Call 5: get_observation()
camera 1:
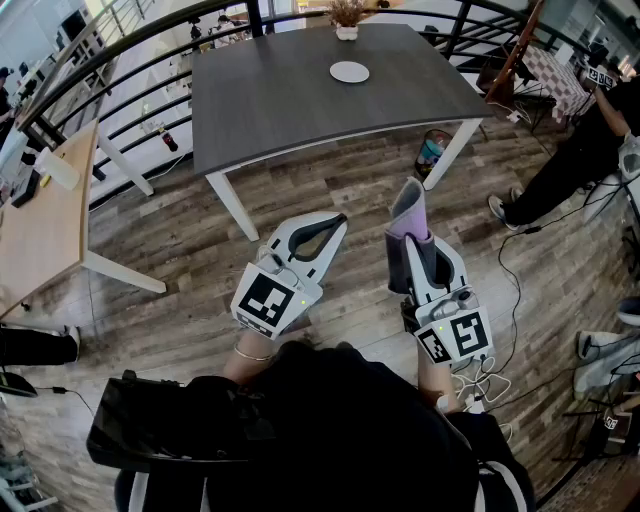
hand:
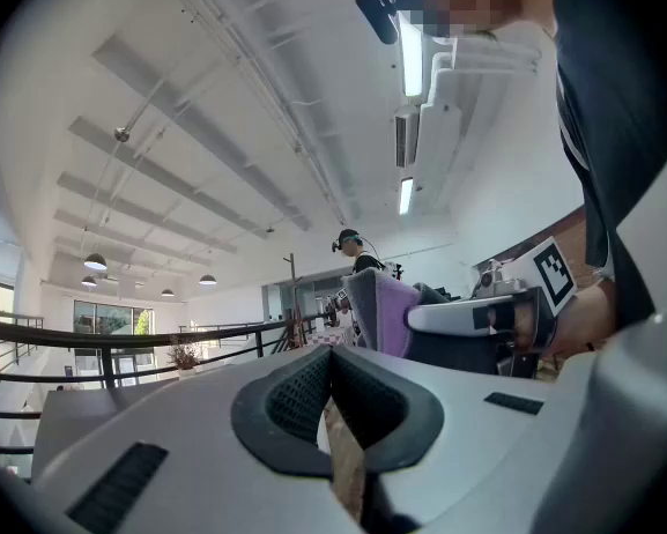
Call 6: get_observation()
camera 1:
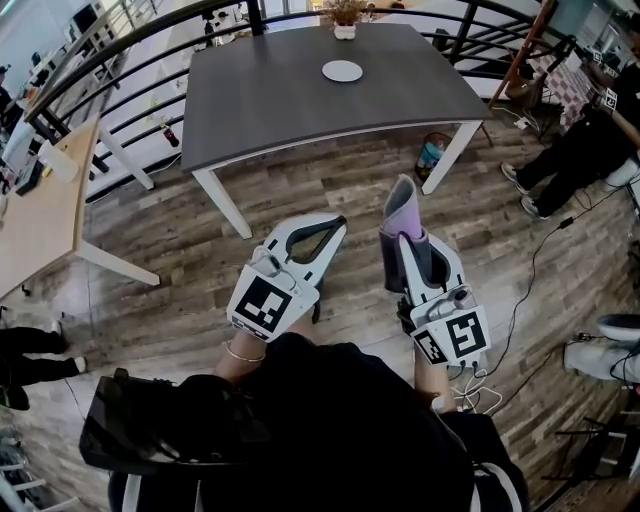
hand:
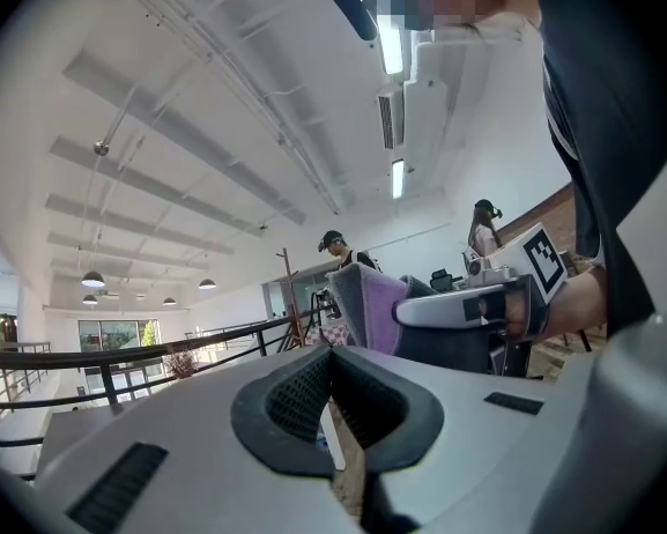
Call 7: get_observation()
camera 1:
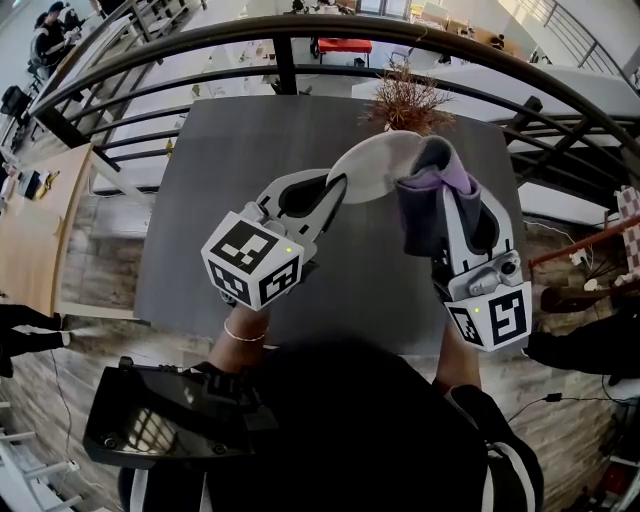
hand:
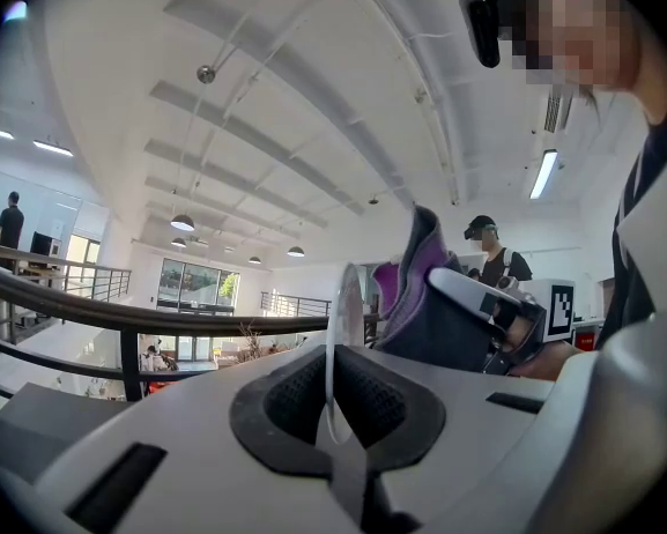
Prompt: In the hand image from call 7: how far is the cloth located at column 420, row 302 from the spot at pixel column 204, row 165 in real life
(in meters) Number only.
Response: 4.97

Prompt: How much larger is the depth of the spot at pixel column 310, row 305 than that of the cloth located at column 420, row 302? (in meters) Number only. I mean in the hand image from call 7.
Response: 5.91

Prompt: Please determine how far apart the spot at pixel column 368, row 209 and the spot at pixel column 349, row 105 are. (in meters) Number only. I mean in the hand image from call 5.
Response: 2.96

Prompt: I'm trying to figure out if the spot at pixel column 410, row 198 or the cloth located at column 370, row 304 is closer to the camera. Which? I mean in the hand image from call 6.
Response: cloth located at column 370, row 304

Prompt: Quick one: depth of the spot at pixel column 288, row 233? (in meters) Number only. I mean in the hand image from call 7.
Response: 6.48

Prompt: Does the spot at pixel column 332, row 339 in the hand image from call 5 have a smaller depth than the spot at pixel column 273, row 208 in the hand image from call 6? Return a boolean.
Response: True

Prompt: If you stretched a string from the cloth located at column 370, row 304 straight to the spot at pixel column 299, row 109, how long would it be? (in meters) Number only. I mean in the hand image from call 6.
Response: 2.82

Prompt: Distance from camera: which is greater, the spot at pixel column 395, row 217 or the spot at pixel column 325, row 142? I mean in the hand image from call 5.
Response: spot at pixel column 395, row 217

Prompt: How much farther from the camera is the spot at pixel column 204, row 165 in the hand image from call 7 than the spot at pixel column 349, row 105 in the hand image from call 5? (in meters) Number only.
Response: 1.37

